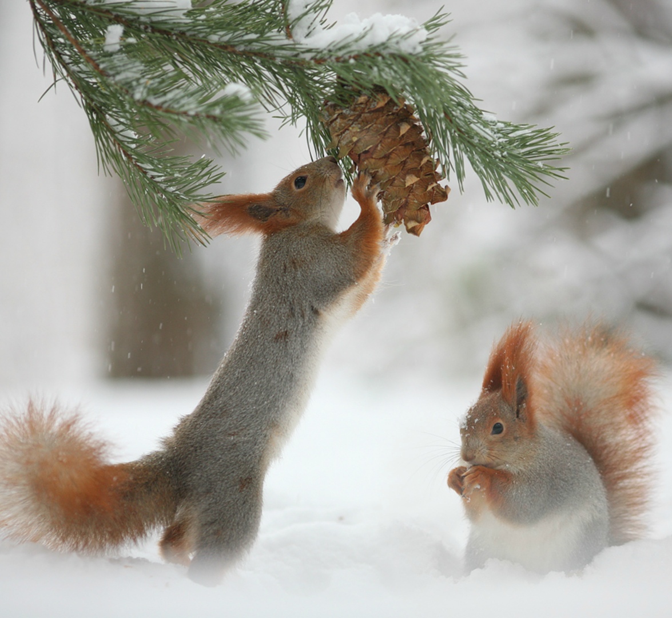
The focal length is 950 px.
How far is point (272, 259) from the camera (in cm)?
73.9
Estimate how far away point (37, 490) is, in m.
0.592
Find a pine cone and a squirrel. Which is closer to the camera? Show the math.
Pine cone: pixel (389, 155), depth ~ 61.6 cm
Squirrel: pixel (556, 449), depth ~ 69.6 cm
Comparison: 61.6 < 69.6
Closer: pine cone
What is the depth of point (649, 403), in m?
0.742
